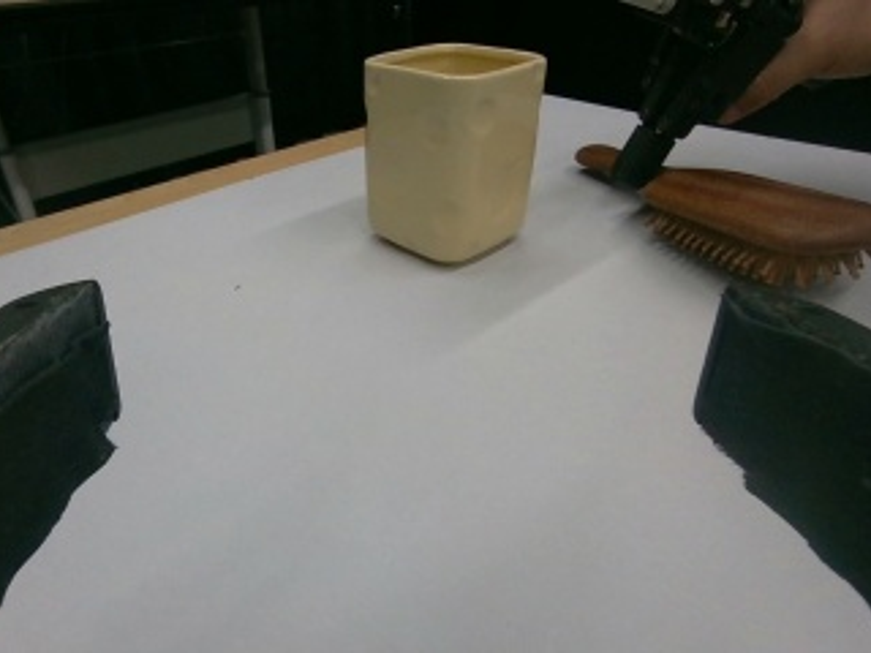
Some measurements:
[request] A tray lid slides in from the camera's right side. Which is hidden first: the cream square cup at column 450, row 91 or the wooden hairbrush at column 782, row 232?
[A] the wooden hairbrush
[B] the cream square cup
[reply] [A]
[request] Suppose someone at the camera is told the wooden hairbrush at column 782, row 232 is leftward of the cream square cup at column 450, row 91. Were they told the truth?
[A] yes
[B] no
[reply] [B]
